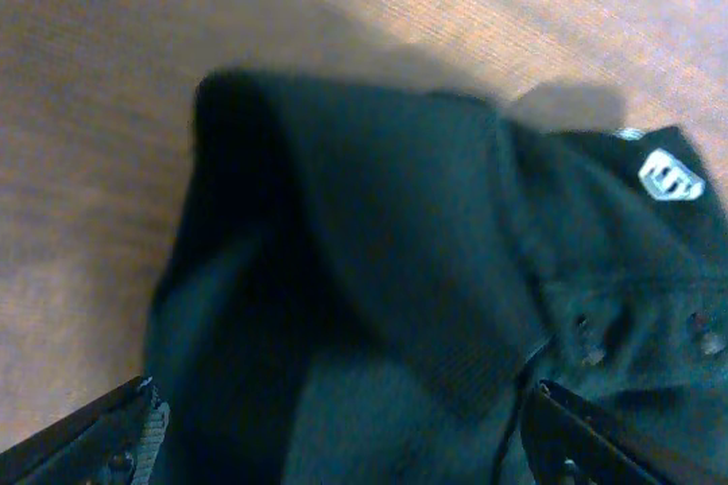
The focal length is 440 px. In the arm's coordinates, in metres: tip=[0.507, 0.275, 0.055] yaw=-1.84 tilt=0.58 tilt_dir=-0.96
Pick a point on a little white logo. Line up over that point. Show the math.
Little white logo: at (670, 181)
Spot straight below the gripper: (293, 359)
Gap right in the picture ~ 0.144 m
Gap up in the picture ~ 0.060 m
Picture right, in the arm's axes = (cos(yaw), sin(yaw)) = (cos(-1.84), sin(-1.84)) = (-0.266, -0.964)
Picture up, in the arm's axes = (-sin(yaw), cos(yaw)) = (0.964, -0.266)
Move = gap right * picture right + gap up * picture up = 0.144 * (-0.266, -0.964) + 0.060 * (0.964, -0.266) = (0.020, -0.155) m
Target = tip + move = (0.507, 0.275) + (0.020, -0.155) = (0.527, 0.120) m
Length of the move = sqrt(0.020**2 + (-0.155)**2) = 0.156 m
Lined up before the move (within 0.02 m)? 0.156 >= 0.02, so no
